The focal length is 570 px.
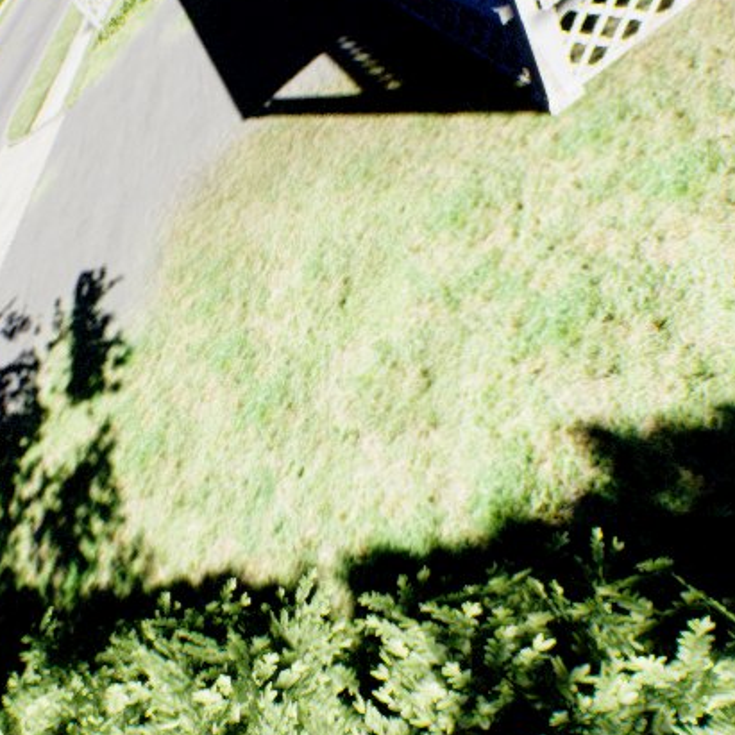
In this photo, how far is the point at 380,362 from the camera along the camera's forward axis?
184 inches

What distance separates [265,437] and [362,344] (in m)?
1.15

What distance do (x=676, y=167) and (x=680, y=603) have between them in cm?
307

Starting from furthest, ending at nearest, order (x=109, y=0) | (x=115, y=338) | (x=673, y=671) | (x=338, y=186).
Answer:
(x=109, y=0)
(x=115, y=338)
(x=338, y=186)
(x=673, y=671)

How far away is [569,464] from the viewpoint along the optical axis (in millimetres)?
3645

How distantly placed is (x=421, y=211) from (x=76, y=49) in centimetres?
1570

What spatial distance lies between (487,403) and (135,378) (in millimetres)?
4082

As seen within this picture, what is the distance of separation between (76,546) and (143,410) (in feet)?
4.87

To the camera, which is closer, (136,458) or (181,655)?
(181,655)

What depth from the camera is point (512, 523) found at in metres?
3.63

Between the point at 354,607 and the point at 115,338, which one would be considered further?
the point at 115,338

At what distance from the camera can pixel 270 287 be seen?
582 centimetres

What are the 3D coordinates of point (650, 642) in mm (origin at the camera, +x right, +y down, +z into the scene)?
(1133, 1128, 2598)

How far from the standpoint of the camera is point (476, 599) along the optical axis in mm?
3074

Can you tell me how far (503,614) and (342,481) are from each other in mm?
1818

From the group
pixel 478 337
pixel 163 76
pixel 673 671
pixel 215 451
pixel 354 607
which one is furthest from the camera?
pixel 163 76

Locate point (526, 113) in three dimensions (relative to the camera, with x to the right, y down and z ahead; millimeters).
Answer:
(1364, -2256, 5228)

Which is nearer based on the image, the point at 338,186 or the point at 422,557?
the point at 422,557

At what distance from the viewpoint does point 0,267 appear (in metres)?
10.2

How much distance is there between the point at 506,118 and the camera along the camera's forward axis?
532 cm

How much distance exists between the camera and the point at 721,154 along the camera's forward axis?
416 centimetres

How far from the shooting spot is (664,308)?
3833mm

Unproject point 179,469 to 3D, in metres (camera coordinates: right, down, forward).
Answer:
(-1.78, 0.95, 5.20)
